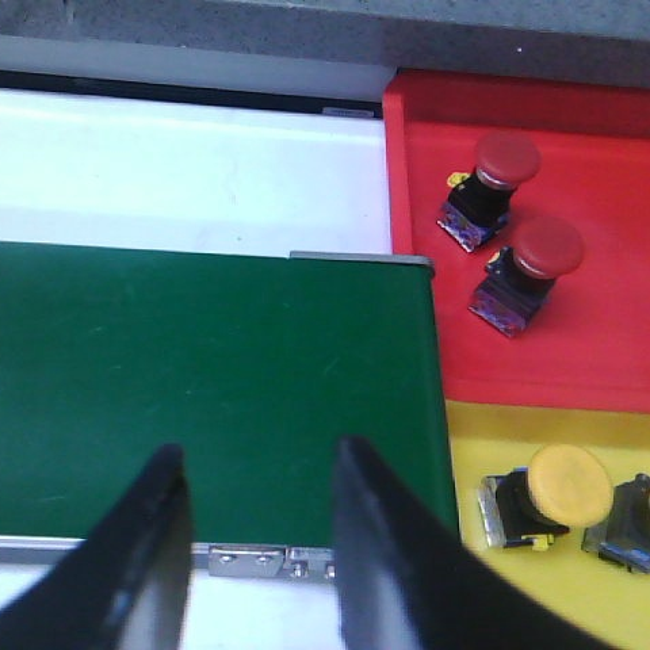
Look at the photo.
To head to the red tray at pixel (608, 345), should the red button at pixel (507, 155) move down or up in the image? Down
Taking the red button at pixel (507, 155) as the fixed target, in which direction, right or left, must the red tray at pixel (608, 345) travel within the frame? Left
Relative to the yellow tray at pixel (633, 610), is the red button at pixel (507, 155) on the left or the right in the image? Left
